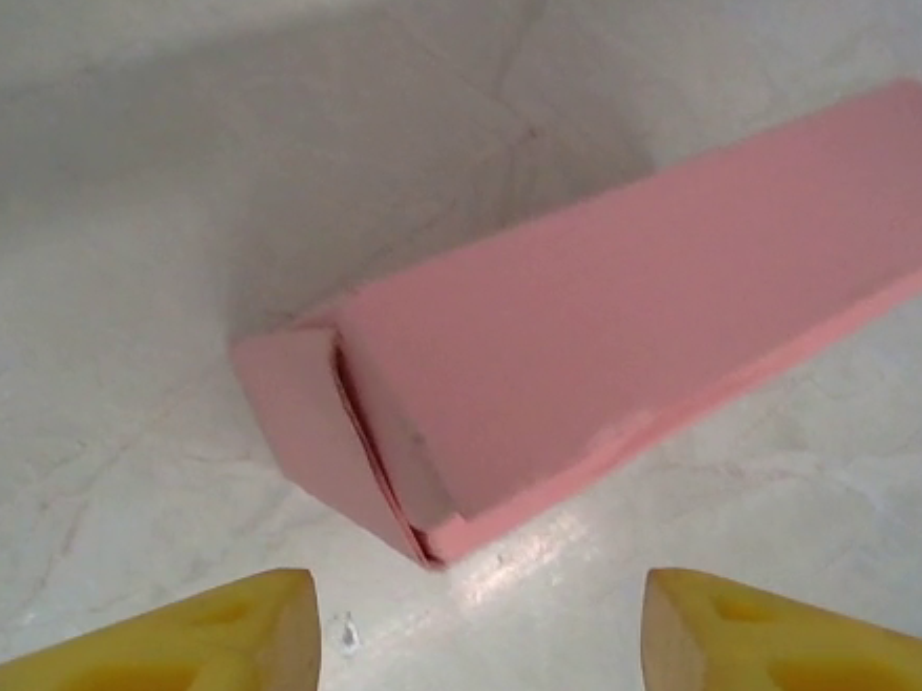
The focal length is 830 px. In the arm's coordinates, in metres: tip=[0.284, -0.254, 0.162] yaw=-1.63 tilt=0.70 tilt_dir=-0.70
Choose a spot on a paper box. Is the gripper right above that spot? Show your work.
Paper box: pixel (488, 379)
Where the gripper would land: (236, 477)
Offset right in the image ≈ 0.014 m
Offset up in the image ≈ 0.026 m
Image right, in the arm's axes = (cos(yaw), sin(yaw)) = (cos(-1.63), sin(-1.63)) = (-0.059, -0.998)
Image up, in the arm's axes = (-sin(yaw), cos(yaw)) = (0.998, -0.059)
Move = offset right × image right + offset up × image up = 0.014 × (-0.059, -0.998) + 0.026 × (0.998, -0.059) = (0.025, -0.016) m
Target = tip + move = (0.284, -0.254) + (0.025, -0.016) = (0.309, -0.270) m
Distance to move = √(0.025² + (-0.016)²) = 0.030 m
Lined up (within 0.02 m)? 0.030 ≥ 0.02, so no
